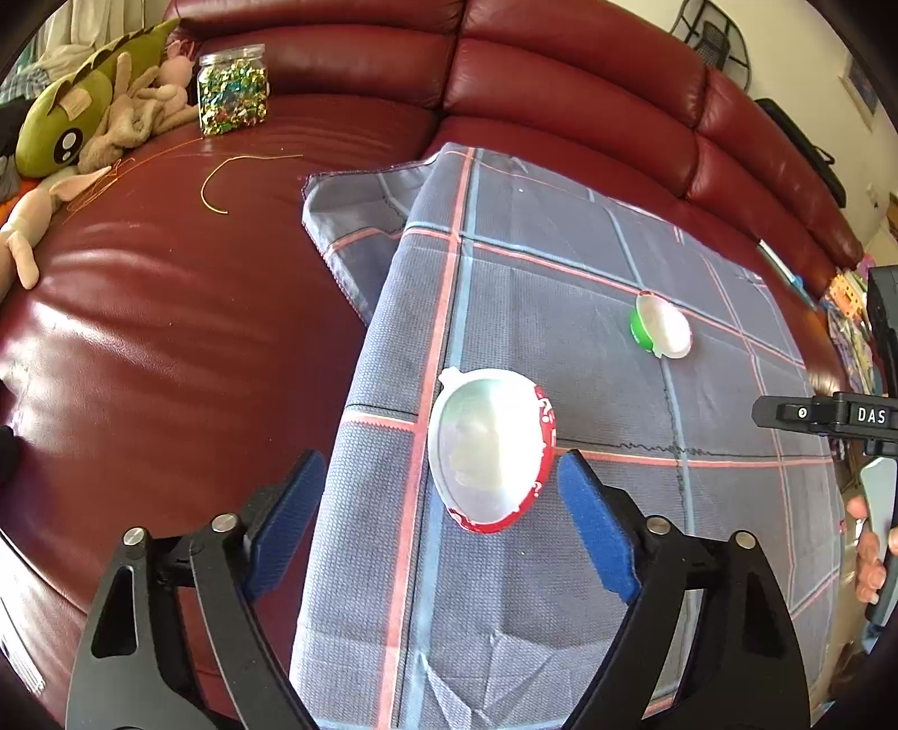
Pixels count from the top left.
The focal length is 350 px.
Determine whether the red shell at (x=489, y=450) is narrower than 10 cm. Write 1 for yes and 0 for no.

1

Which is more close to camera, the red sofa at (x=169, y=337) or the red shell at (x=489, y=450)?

red shell

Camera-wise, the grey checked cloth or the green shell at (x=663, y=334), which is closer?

grey checked cloth

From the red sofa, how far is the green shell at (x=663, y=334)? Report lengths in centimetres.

36.1

